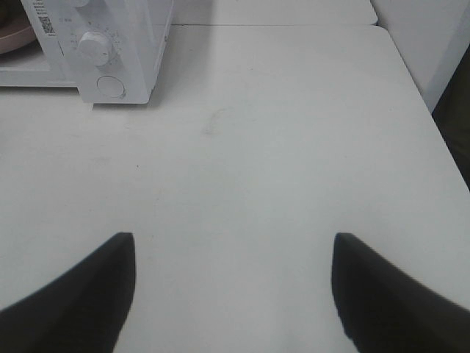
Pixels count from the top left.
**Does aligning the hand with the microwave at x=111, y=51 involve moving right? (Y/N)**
N.

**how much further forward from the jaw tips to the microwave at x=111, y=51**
About 14.6 in.

